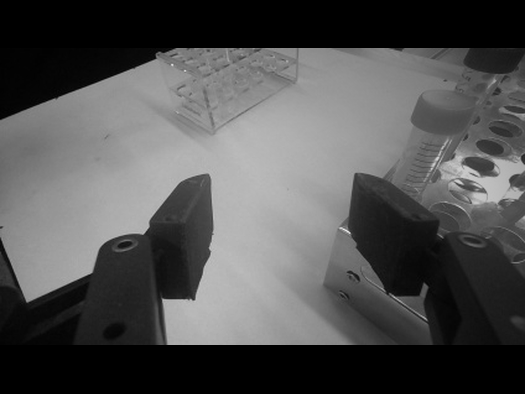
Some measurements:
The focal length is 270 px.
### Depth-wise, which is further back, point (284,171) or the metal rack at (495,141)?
Point (284,171).

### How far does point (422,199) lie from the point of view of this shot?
Around 14.3 cm.

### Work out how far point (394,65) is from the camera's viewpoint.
Around 39.3 cm.

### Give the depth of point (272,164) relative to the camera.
Around 27.5 cm.

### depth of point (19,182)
Around 28.2 cm.

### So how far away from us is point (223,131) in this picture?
Around 31.6 cm.

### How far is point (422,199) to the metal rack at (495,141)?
Around 7.6 cm.

